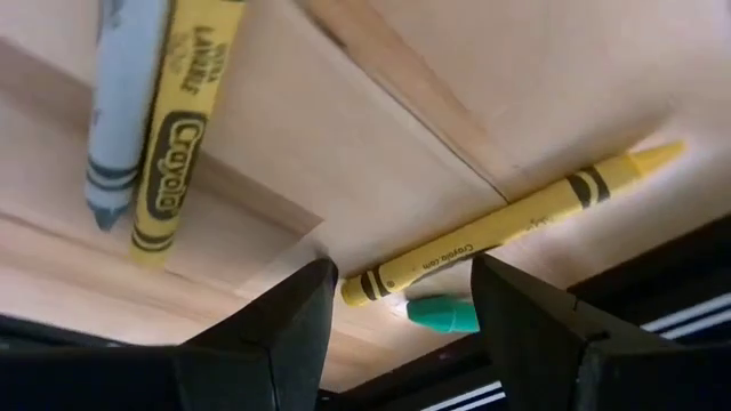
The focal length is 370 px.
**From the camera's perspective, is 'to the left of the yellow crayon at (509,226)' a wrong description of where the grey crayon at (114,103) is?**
no

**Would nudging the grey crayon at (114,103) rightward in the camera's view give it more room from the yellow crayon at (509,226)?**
no

